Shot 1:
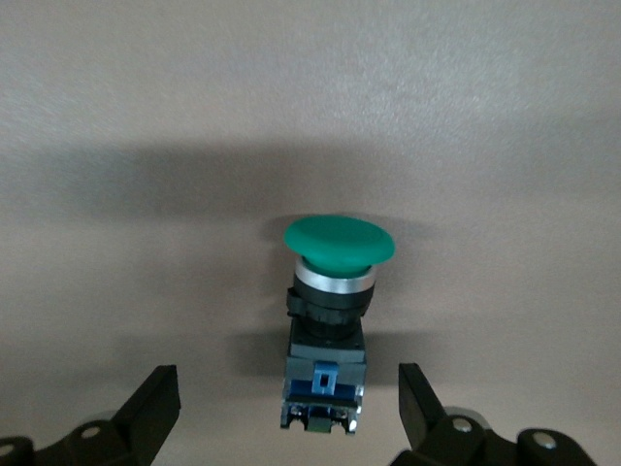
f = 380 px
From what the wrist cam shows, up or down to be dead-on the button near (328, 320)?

up

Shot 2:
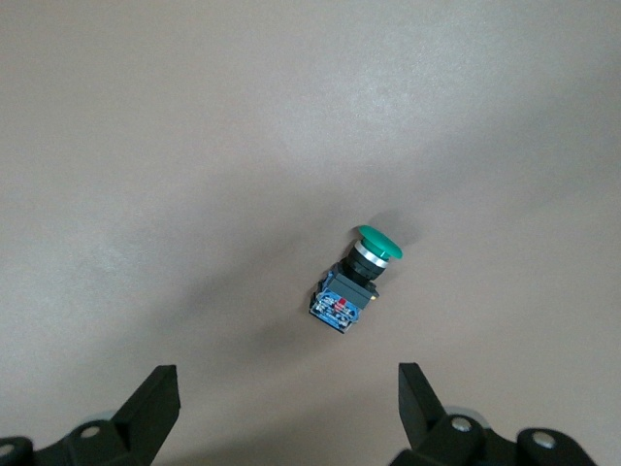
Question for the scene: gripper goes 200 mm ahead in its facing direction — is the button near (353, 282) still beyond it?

no

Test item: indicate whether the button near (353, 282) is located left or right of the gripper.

right

